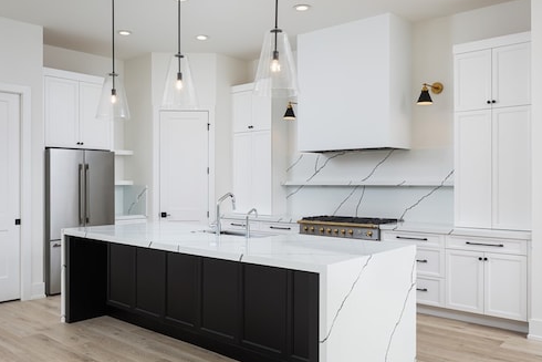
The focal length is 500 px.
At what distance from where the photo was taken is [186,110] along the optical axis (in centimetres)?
648

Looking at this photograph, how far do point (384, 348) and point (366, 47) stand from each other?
3.25 meters

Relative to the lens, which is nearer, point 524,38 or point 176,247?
point 176,247

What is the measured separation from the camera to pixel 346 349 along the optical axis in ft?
8.60

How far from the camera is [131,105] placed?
674cm

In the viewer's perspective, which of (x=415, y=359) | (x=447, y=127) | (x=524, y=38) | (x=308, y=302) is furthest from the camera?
(x=447, y=127)

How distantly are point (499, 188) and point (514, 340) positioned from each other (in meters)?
1.29

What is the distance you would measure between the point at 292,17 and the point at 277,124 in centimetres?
151

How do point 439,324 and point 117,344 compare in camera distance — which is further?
point 439,324

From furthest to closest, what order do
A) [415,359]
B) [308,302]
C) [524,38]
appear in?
[524,38]
[415,359]
[308,302]

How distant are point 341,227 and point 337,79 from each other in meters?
1.58

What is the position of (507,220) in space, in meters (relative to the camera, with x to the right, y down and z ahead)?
(2.06, 0.35, 4.36)

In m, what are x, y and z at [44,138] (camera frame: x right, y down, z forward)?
(-2.52, -0.47, 5.50)

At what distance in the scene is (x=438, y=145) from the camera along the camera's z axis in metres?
5.17

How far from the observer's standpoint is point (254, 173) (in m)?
6.39

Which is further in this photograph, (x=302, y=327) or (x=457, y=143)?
(x=457, y=143)

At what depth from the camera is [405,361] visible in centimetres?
318

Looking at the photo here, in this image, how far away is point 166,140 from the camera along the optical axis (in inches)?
253

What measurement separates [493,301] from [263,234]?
6.82 ft

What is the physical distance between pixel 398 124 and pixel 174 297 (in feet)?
9.45

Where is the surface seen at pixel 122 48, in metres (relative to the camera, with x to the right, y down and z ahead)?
(-1.85, -1.65, 6.20)

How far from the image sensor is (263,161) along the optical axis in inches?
248

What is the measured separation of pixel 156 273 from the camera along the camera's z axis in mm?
3842
